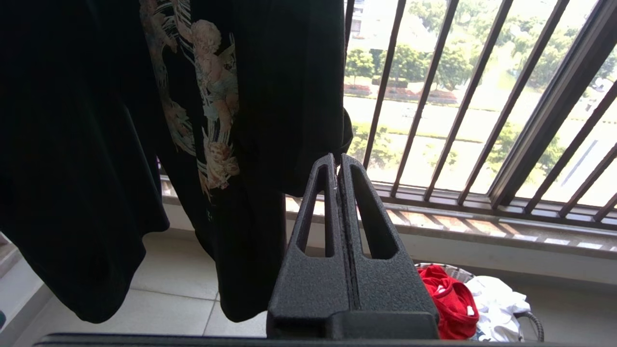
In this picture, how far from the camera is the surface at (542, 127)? It's about 95.5 cm away.
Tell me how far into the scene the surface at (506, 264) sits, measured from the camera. 122.8 cm from the camera.
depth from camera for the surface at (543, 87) Depth: 90.3 cm.
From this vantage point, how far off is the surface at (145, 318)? That's 111.1 cm.
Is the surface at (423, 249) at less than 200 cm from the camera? Yes.
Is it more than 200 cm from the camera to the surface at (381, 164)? No.
